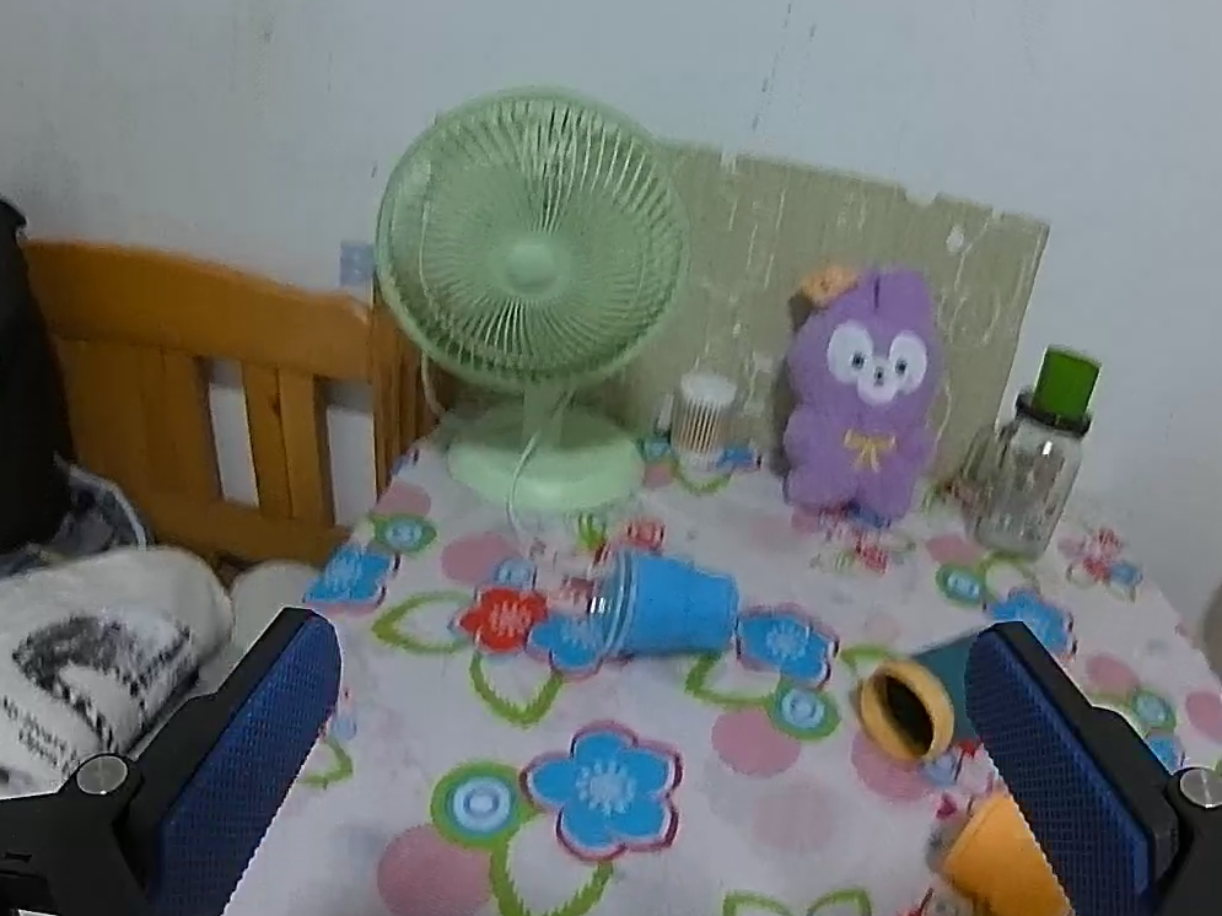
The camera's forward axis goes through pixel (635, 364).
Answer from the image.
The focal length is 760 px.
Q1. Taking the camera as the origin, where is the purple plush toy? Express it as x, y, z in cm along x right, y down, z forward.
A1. (18.7, -3.5, 63.6)

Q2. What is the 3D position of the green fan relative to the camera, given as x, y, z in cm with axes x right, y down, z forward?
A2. (-7.2, -11.1, 47.5)

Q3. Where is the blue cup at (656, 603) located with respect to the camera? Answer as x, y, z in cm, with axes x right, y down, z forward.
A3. (0.6, 12.1, 43.7)

